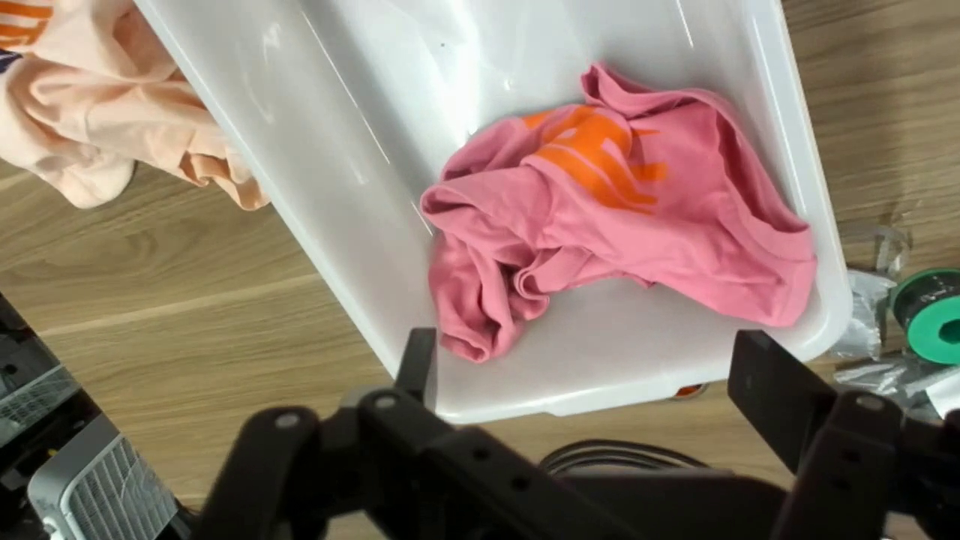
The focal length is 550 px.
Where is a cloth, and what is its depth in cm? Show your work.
Position in the image: (608, 188)
Opposite edges: (435, 225), (773, 185)
Apparent size = sqrt((773 - 435)^2 + (225 - 185)^2) = 340 px
True size ≈ 18.3 cm
Depth = focal length * true size / apparent size = 550 * 18.3 / 340 = 29.6 cm
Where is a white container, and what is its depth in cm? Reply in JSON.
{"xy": [348, 87], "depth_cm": 36.9}
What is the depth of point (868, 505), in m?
0.080
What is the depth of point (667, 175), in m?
0.321
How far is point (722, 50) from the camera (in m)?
0.290
